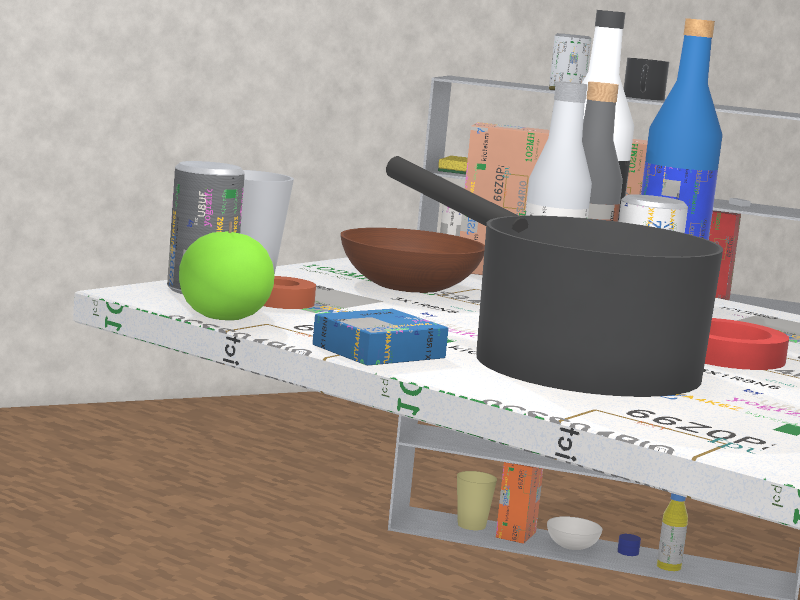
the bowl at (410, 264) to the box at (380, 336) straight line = 1.0 ft
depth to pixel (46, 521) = 10.5 ft
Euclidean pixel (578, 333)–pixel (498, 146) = 1.7 ft
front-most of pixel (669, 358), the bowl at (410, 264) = pixel (669, 358)
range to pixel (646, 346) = 4.2 ft
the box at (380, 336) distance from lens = 4.3 ft
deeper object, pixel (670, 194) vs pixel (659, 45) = pixel (659, 45)
